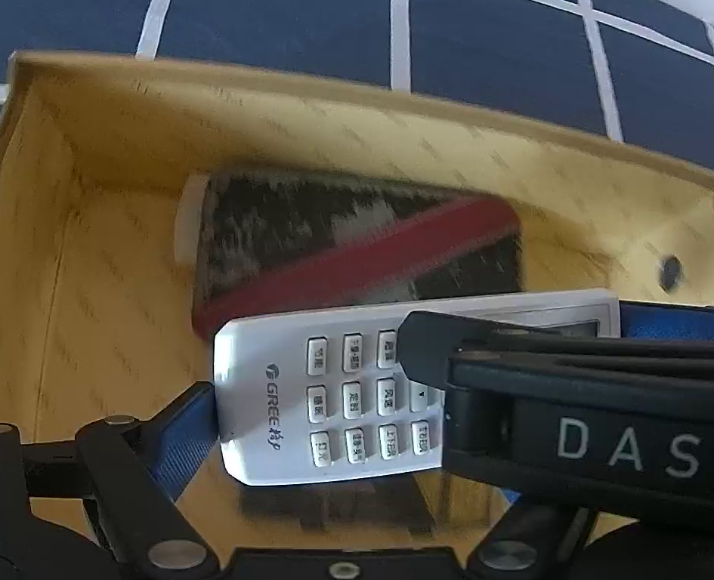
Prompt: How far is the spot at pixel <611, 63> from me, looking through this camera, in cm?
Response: 36.3 cm

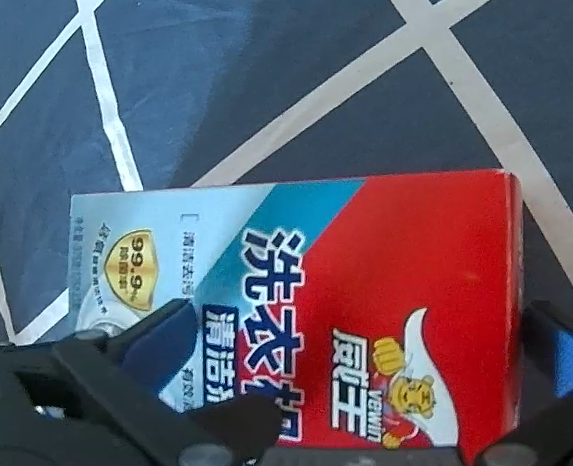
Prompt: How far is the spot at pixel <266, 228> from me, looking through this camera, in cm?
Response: 13.7 cm

